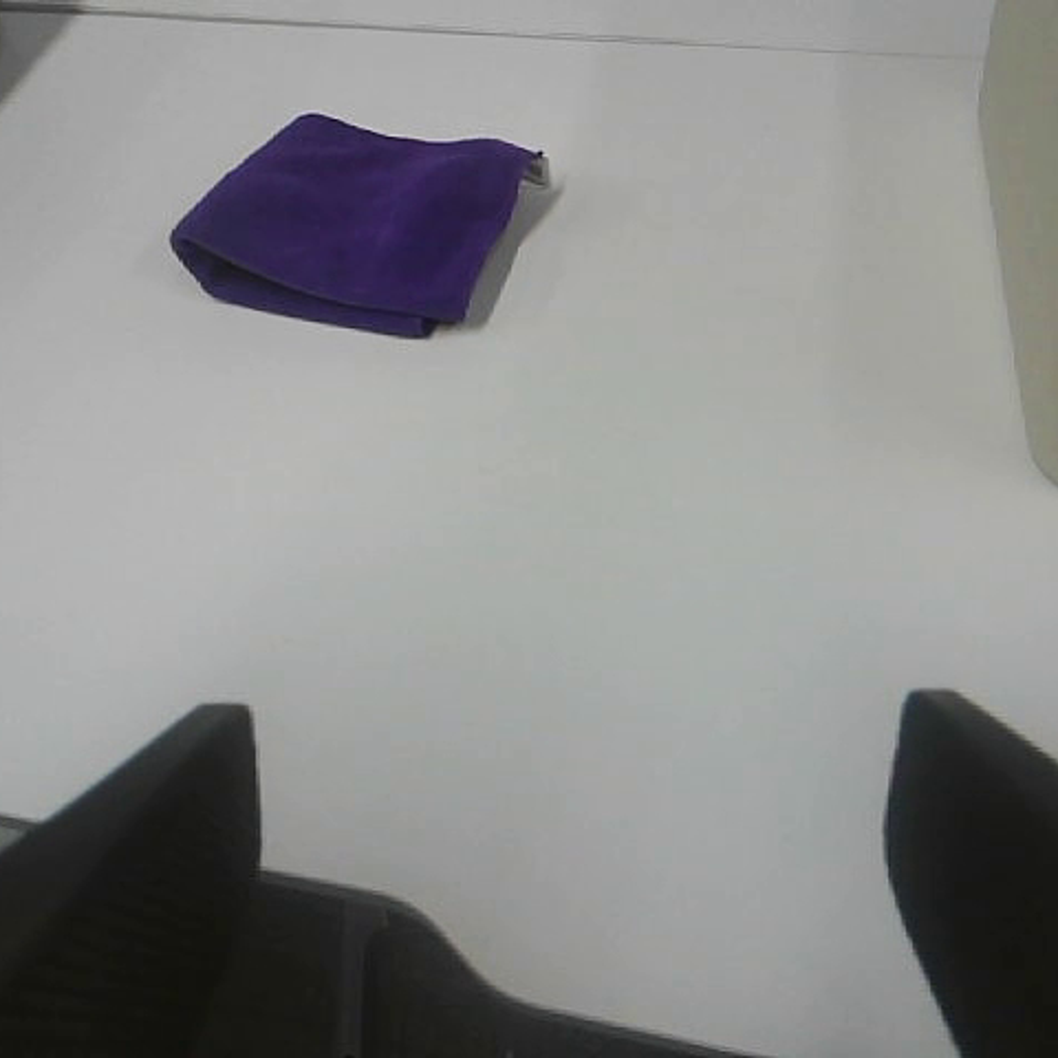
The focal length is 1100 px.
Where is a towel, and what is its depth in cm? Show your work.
Pixel: (351, 221)
Opposite edges: (199, 203), (515, 247)
Span in pixels = √((515 - 199)² + (247 - 203)²) = 319 px
Actual span ≈ 17.5 cm
Depth = focal length · actual span / span in pixels = 1100 · 17.5 / 319 = 60.3 cm
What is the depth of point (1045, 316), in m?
0.479
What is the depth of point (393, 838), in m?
0.430
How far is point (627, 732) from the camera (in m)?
0.448
